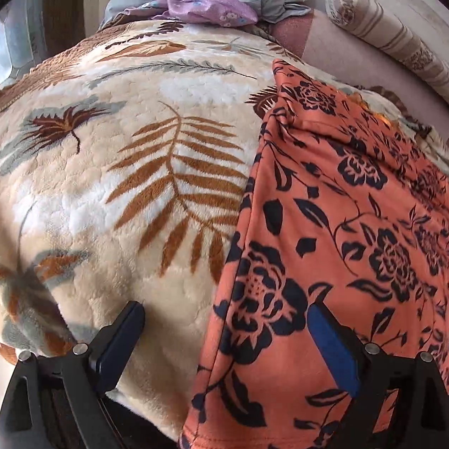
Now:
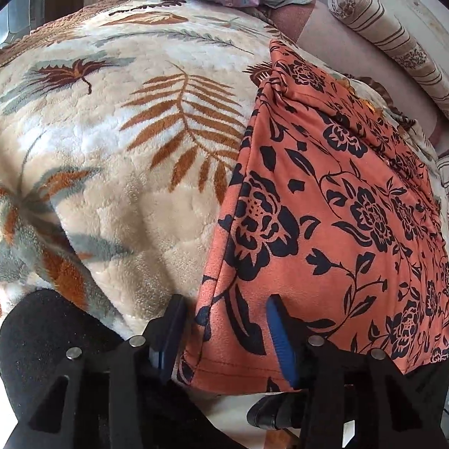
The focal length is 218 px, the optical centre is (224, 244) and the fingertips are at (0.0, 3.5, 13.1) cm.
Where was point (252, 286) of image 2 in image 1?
[251, 369]
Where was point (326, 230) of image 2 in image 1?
[339, 294]
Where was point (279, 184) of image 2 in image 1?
[285, 250]
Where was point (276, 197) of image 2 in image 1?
[280, 268]
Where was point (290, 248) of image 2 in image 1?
[296, 324]
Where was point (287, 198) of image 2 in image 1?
[293, 266]
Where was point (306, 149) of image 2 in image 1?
[318, 194]
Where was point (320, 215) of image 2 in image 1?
[333, 277]
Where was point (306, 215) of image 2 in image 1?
[317, 282]
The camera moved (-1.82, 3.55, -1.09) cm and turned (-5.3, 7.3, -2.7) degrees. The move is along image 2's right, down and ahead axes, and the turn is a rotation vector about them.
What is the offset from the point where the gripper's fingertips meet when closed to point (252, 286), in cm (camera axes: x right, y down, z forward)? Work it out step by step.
Same point in image 1: (251, 369)
Lens distortion: too large to triangulate
Depth ≈ 12.5 cm
Right of the camera = (x − centre x) × depth ÷ focal length = (252 − 224) × 12.5 ÷ 218 = 1.6 cm
Down from the camera = (y − centre y) × depth ÷ focal length = (286 − 244) × 12.5 ÷ 218 = 2.4 cm
From the fingertips = (right, down, depth) − fingertips = (1.6, 2.4, 12.5) − (0.0, 3.5, 13.1) = (1.6, -1.1, -0.6) cm
Between the fingers? maybe
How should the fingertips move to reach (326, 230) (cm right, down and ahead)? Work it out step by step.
Same point in image 1: (339, 294)
Lens distortion: too large to triangulate
Depth ≈ 15.3 cm
Right of the camera ≈ 7.7 cm
Down from the camera ≈ -1.0 cm
From the fingertips = (right, down, depth) − fingertips = (7.7, -1.0, 15.3) − (0.0, 3.5, 13.1) = (7.7, -4.5, 2.2) cm
Between the fingers? no
